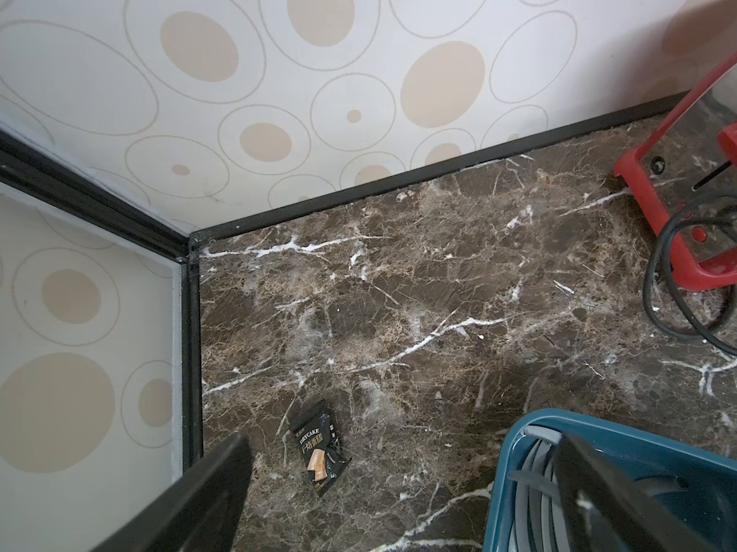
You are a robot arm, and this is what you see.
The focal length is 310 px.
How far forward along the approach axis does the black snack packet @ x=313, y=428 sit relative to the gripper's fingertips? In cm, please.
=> 17.4cm
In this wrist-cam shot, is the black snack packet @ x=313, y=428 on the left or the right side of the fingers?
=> left
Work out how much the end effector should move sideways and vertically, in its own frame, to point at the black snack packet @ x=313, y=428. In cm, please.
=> left by 10.1cm; down by 21.2cm
